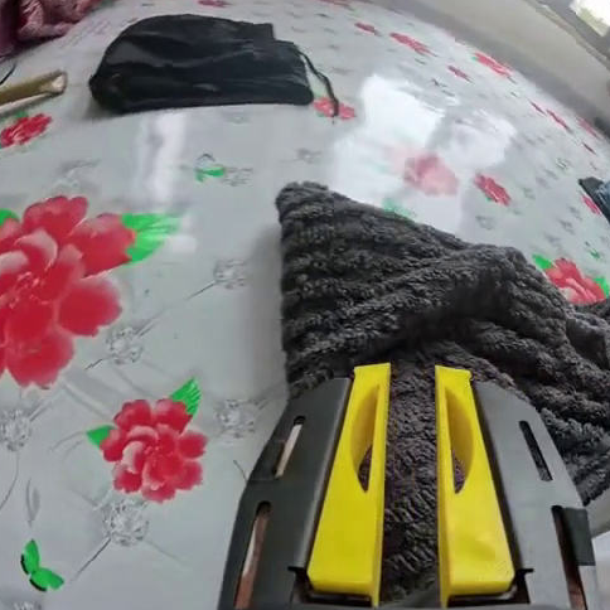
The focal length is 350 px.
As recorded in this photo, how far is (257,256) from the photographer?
1.272ft

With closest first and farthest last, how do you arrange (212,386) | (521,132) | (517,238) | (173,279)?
(212,386), (173,279), (517,238), (521,132)

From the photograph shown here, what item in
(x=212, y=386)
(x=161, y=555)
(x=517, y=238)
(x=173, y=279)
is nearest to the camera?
(x=161, y=555)

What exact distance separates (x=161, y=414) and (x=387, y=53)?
3.530 feet

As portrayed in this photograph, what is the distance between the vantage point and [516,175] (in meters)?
0.702

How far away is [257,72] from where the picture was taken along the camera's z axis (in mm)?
574

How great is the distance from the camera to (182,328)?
325 mm

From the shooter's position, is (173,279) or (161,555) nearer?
(161,555)

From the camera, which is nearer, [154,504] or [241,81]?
[154,504]

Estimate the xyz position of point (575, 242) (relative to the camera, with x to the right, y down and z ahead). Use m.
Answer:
(0.584, -0.168, 0.634)

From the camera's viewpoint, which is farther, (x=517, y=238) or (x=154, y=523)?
(x=517, y=238)

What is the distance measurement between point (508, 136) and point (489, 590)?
1.082 meters

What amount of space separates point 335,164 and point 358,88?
0.315 metres

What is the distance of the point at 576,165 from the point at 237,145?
1164 millimetres

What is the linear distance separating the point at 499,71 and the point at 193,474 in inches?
72.75

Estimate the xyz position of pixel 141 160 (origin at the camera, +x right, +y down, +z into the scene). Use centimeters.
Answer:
(-21.4, -18.2, 42.7)

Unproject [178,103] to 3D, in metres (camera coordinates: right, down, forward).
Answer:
(-0.209, -0.303, 0.504)

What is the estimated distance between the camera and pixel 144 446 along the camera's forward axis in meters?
0.263

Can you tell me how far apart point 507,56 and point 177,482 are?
2.287m

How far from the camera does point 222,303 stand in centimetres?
34.8

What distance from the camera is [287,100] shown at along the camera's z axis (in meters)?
0.576

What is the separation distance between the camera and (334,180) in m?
0.490

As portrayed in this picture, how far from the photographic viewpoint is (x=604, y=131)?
1.744 meters
